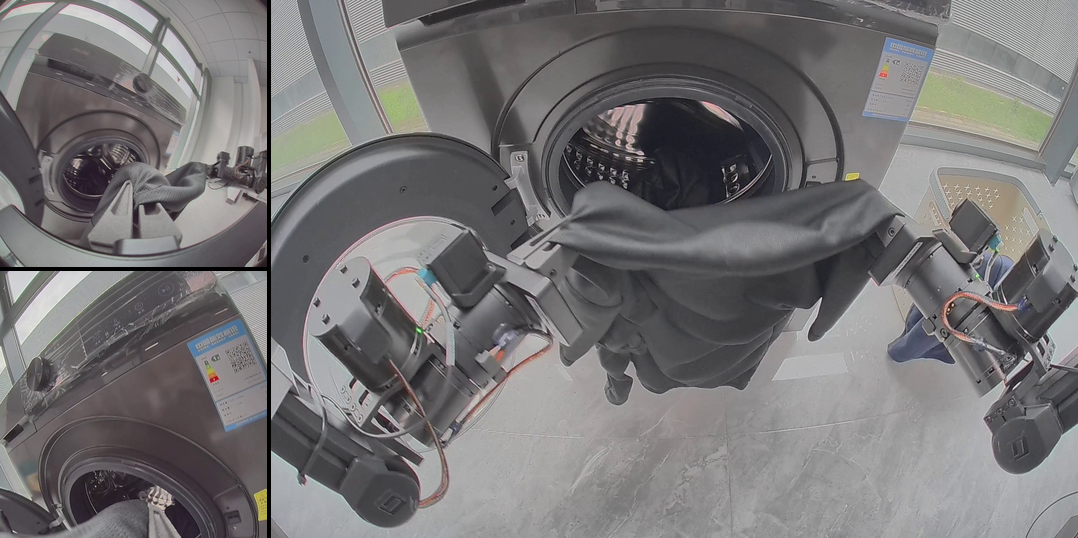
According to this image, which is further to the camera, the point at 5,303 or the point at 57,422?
the point at 5,303

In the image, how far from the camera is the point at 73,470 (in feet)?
0.98

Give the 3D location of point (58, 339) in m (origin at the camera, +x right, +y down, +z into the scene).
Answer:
(-0.122, -0.108, 0.256)

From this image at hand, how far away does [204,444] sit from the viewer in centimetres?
19.2

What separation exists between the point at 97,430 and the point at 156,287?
8.38 inches

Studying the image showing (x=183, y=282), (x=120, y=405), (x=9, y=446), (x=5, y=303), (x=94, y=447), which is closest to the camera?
(x=183, y=282)

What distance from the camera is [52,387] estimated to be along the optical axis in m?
0.26

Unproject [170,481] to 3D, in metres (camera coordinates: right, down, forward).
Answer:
(0.052, 0.109, 0.223)

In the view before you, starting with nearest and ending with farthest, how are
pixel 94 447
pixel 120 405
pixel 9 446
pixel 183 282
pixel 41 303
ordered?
pixel 183 282
pixel 120 405
pixel 94 447
pixel 9 446
pixel 41 303

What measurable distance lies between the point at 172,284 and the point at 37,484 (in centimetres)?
48.3

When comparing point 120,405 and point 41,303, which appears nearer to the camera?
point 120,405

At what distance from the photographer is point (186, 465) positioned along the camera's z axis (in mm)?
211

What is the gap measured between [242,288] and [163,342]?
0.99 meters

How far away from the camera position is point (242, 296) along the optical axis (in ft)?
2.46

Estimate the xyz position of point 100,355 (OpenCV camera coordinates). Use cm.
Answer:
(-4.3, -6.4, 21.7)

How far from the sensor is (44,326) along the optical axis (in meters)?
1.30

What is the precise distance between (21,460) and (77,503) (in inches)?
7.23

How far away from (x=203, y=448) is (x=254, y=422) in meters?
0.07

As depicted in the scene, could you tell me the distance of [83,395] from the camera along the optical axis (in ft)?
0.81

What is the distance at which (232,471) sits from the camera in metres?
0.18

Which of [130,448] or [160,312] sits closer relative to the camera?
[160,312]

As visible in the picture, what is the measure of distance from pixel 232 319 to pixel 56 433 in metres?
0.32

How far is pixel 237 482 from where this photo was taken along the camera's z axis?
18.1cm
